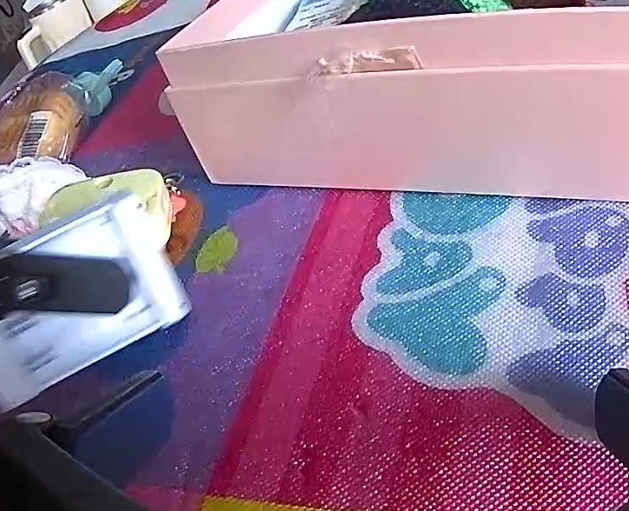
[INFO] the spot at pixel column 371, row 484 camera depth: 0.155 m
[INFO] the spot at pixel column 313, row 484 distance from viewpoint: 0.162 m
[INFO] the spot at pixel column 611, row 195 distance to camera: 0.192 m
[INFO] far object the spot at pixel column 568, row 3 vs the spot at pixel column 168, row 106: the spot at pixel column 168, row 106
